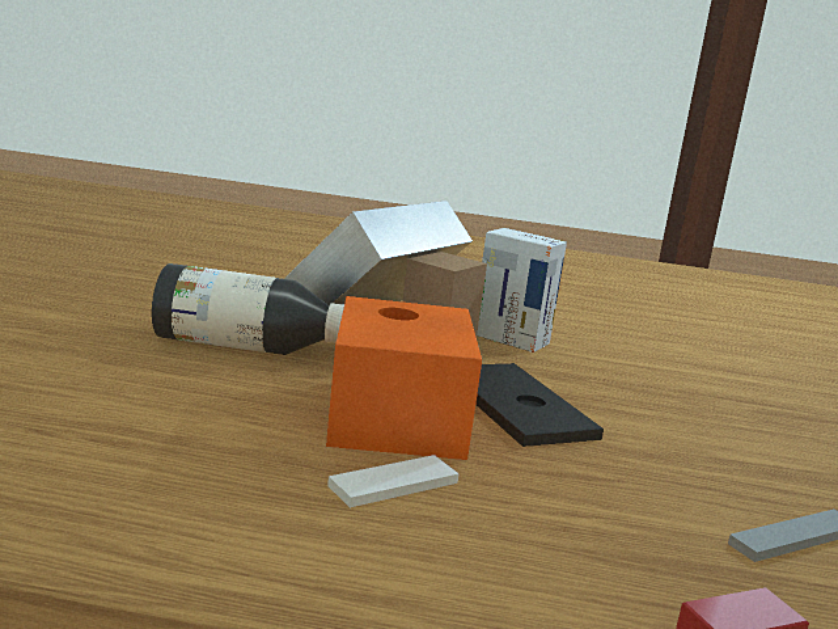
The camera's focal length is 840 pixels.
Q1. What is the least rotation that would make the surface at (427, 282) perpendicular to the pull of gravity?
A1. 90 degrees

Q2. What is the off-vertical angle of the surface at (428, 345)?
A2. 90 degrees

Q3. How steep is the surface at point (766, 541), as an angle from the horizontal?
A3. 1 degree

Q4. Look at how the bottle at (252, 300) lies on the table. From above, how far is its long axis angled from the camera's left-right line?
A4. 5 degrees

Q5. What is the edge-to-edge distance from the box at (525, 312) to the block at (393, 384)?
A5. 13.4 cm

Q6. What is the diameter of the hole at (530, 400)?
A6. 2.1 cm

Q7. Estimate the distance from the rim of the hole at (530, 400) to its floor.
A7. 0.4 cm

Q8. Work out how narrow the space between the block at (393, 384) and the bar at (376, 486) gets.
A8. 1.0 cm

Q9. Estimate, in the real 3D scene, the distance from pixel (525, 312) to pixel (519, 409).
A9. 15.9 cm

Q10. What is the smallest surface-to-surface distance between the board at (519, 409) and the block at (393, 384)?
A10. 0.6 cm

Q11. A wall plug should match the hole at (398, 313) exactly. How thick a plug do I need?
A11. 2.7 cm

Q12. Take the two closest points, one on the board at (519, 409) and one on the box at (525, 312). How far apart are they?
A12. 6.0 cm

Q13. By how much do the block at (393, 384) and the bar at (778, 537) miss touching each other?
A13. 15.0 cm

